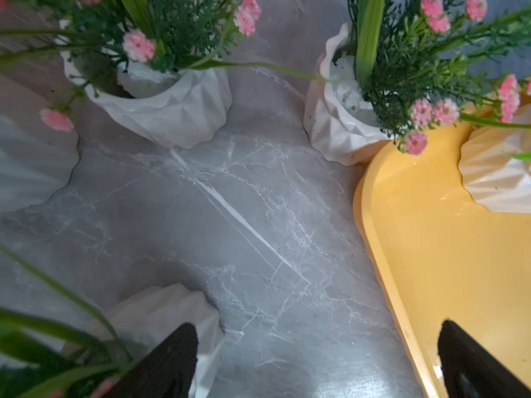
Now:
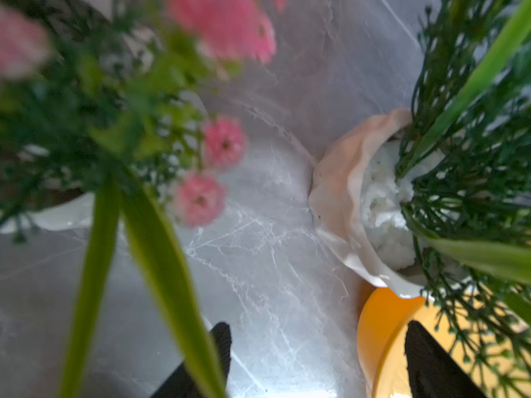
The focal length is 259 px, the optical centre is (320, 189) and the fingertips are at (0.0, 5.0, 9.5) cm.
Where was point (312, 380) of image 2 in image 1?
[326, 256]
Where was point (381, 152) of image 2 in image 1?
[343, 61]
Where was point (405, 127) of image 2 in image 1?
[350, 32]
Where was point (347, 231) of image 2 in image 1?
[326, 103]
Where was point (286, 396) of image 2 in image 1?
[308, 270]
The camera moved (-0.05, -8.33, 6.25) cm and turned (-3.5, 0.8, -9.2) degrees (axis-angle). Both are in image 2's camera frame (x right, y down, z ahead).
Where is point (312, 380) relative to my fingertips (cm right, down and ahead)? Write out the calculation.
Same point in image 1: (326, 256)
Lens distortion: small
Corrected for the turn = (326, 256) rotated by (3.5, -0.8, 9.2) degrees = (313, 239)
Disparity in y = 239 - 380 = -141 px
Pixels from centre = 239 - 189 = 50 px
Depth = (focal length · move down - pixels from centre · move ahead) / disparity = (259 · (-8.33) - 50 · 6.25) / (-141) = (-2157.47 - 312.5) / (-141) = -2469.97 / (-141) = 17.5 cm
Right of the camera ≈ -0.5 cm
Down from the camera ≈ 12.1 cm
From the fingertips = (right, down, depth) - fingertips = (-0.5, 12.1, 17.5) - (0.0, 5.0, 9.5) = (-0.5, 7.1, 8.0) cm
Between the fingers? no
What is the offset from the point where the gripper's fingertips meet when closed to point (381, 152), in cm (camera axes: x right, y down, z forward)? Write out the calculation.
Same point in image 1: (343, 61)
Lens distortion: small
Corrected for the turn = (343, 61) rotated by (3.5, -0.8, 9.2) degrees = (362, 46)
Disparity in y = 46 - 152 = -106 px
Pixels from centre = 46 - 189 = -143 px
Depth = (focal length · move down - pixels from centre · move ahead) / disparity = (259 · (-8.33) - (-143) · 6.25) / (-106) = (-2157.47 - (-893.75)) / (-106) = -1263.72 / (-106) = 11.9 cm
Right of the camera = (x - centre x) · depth / focal length = (381 - 320) · 11.9 / 259 = 2.8 cm
Down from the camera = (y - centre y) · depth / focal length = (152 - 189) · 11.9 / 259 = -1.7 cm
From the fingertips = (right, down, depth) - fingertips = (2.8, -1.7, 11.9) - (0.0, 5.0, 9.5) = (2.8, -6.7, 2.4) cm
Between the fingers? no
